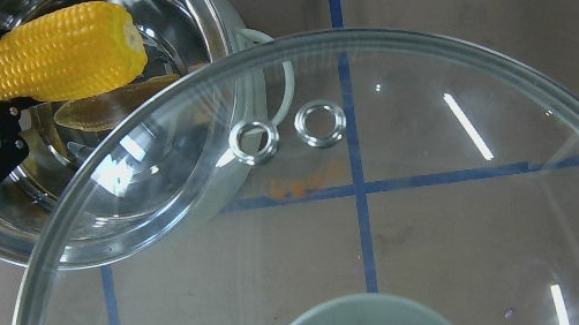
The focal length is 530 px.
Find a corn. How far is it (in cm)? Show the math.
Position in the image: (82, 51)
Endpoints: (36, 18), (60, 99)
Size in pixels = sqrt((60 - 36)**2 + (99 - 18)**2) = 84 px
Real size ~ 5.5 cm
Distance = focal length * real size / size in pixels = 530 * 5.5 / 84 = 34.7 cm
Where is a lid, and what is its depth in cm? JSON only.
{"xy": [431, 174], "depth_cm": 46.2}
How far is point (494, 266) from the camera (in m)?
0.458
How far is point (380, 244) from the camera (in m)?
0.474
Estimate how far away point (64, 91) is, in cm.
37.5
